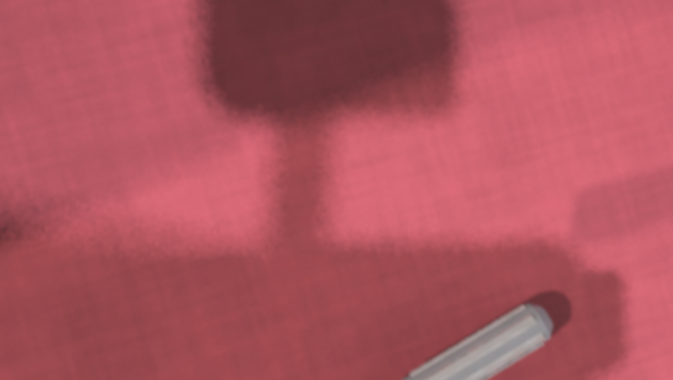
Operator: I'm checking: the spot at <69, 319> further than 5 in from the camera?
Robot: Yes
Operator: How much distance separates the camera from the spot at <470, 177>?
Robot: 25.9 cm
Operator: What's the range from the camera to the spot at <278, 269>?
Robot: 25.8 cm
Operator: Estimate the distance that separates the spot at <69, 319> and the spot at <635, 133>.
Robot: 18.9 cm
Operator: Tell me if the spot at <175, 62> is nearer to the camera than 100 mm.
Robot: No
